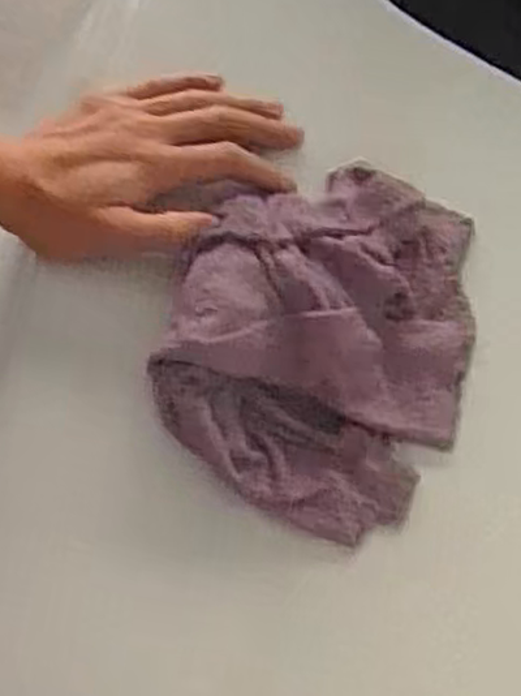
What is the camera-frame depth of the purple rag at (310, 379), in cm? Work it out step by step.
Opposite edges: (346, 166), (346, 546)
Physical size across the view ~ 19.1 cm
Apparent size = 546 - 166 = 380 px
Focal length ~ 900 px
Distance from the camera = focal length * physical size / apparent size = 900 * 19.1 / 380 = 45.2 cm
